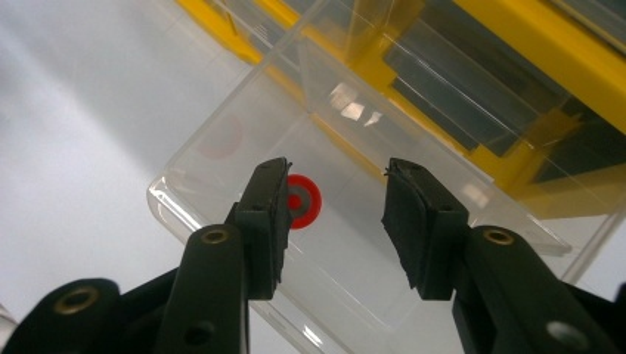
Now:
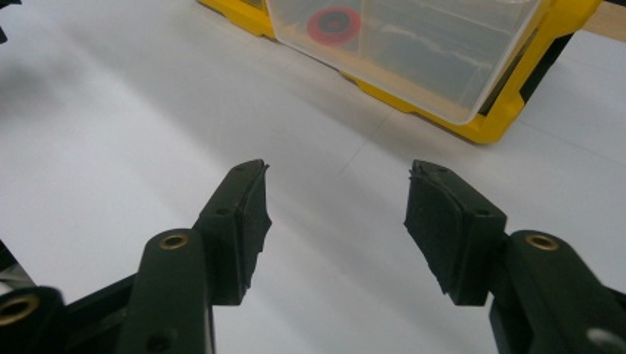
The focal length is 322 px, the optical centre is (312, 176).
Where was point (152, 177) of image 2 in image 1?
[121, 225]
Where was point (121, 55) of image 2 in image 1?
[68, 55]
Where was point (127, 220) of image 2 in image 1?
[101, 270]
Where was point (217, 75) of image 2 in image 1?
[182, 101]
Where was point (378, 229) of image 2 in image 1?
[328, 296]
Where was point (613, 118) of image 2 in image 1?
hidden
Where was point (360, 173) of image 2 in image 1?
[320, 238]
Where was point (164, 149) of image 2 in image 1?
[130, 193]
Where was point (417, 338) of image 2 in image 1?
out of view
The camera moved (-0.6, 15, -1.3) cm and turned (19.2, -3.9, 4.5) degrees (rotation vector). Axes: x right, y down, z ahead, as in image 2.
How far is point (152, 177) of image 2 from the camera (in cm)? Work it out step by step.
Match in image 1: (121, 225)
Lens distortion: small
Without the rotation = (121, 225) rotated by (-19.2, 3.9, -4.5) degrees = (138, 358)
Shift in y = 358 - 177 = 181 px
Pixels from centre = 358 - 176 = 182 px
Depth = (focal length * move down - pixels from centre * move ahead) / shift = (322 * 15 - 182 * (-1.3)) / 181 = (4830 - (-236.6)) / 181 = 5066.6 / 181 = 28.0 cm
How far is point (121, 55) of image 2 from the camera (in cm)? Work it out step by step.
Match in image 1: (68, 55)
Lens distortion: small
Without the rotation = (68, 55) rotated by (-19.2, 3.9, -4.5) degrees = (109, 187)
Shift in y = 187 - 55 = 132 px
Pixels from centre = 187 - 176 = 11 px
Depth = (focal length * move down - pixels from centre * move ahead) / shift = (322 * 15 - 11 * (-1.3)) / 132 = (4830 - (-14.3)) / 132 = 4844.3 / 132 = 36.7 cm
